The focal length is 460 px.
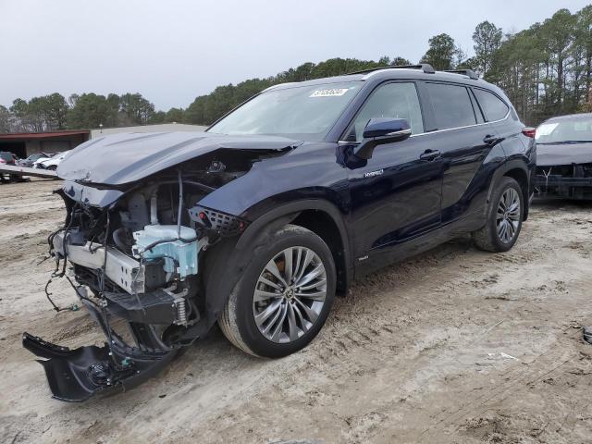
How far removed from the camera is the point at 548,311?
375 centimetres

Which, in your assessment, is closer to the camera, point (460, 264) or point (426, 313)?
point (426, 313)

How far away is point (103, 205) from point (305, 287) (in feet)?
4.50

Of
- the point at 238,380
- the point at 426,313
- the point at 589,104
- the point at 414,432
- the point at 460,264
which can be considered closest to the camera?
the point at 414,432

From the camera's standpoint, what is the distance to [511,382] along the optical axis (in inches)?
109

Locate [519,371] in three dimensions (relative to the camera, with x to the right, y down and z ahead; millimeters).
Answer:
(1386, 927, 2881)

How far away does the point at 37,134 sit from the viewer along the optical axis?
157 feet

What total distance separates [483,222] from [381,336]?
2198 millimetres

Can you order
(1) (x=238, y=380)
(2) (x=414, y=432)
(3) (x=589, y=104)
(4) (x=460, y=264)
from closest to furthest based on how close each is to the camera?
(2) (x=414, y=432)
(1) (x=238, y=380)
(4) (x=460, y=264)
(3) (x=589, y=104)

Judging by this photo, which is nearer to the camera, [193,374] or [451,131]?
[193,374]

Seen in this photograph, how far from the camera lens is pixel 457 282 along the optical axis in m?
4.45

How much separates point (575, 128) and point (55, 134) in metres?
51.1

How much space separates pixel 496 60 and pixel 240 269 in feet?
241

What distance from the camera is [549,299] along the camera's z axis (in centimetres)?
400

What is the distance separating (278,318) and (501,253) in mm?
3379

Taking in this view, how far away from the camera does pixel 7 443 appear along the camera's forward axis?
95.8 inches

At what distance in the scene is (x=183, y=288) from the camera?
2.66 metres

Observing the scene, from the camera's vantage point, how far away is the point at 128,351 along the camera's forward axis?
2.73 metres

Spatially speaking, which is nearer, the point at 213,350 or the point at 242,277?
the point at 242,277

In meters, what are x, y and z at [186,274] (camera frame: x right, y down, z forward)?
(-0.61, 0.29, 2.58)

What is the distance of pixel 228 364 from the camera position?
3.10 meters

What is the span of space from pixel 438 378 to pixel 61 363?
2.30 meters

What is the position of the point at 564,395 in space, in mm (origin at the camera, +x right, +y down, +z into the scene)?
(1513, 976, 2613)
